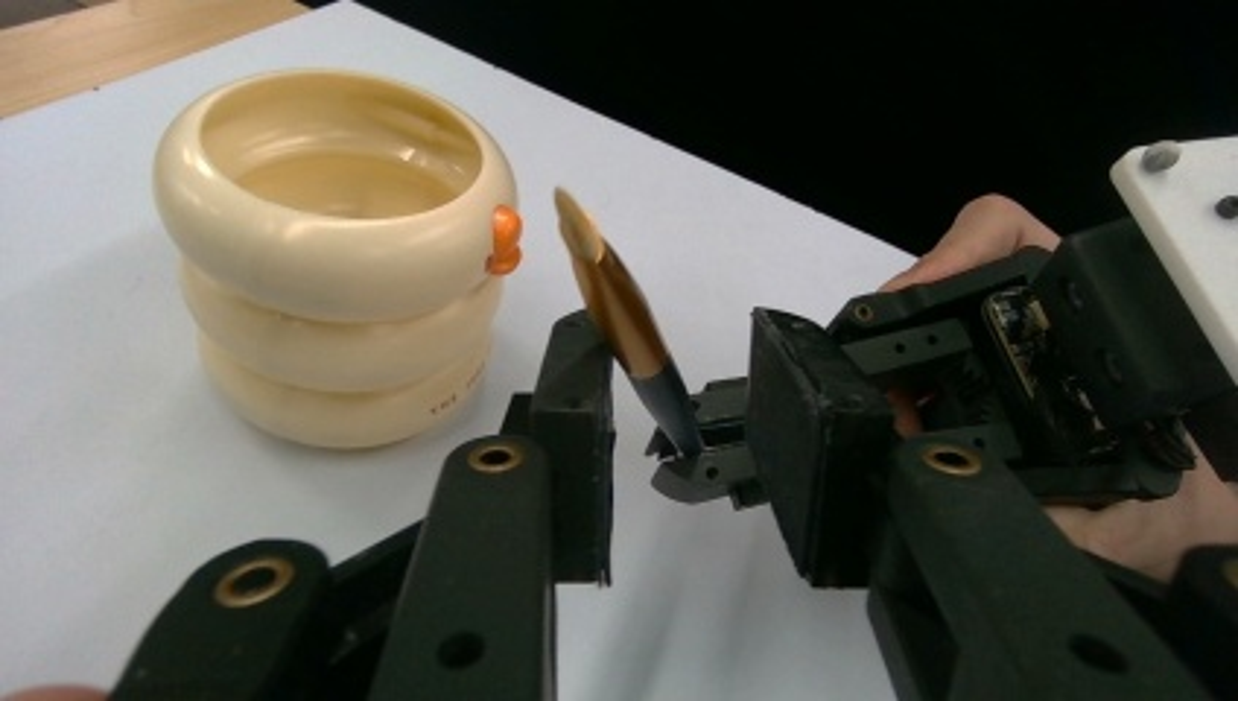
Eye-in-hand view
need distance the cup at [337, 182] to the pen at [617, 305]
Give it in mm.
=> 175 mm
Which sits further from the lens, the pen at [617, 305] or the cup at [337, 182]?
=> the cup
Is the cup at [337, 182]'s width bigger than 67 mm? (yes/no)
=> yes
